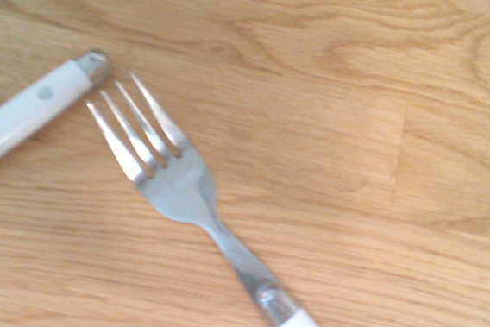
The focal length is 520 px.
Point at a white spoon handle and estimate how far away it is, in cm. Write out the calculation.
Position in the image: (11, 122)
Endpoints: (4, 102), (29, 136)
Apparent span = √((29 - 4)² + (136 - 102)²) = 42 px
Physical span ≈ 1.5 cm
Depth = focal length × physical span / apparent span = 520 × 1.5 / 42 = 18.6 cm
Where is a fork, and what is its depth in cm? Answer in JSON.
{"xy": [189, 191], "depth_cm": 20.6}
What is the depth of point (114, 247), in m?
0.199
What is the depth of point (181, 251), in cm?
20.1
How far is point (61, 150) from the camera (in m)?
0.207
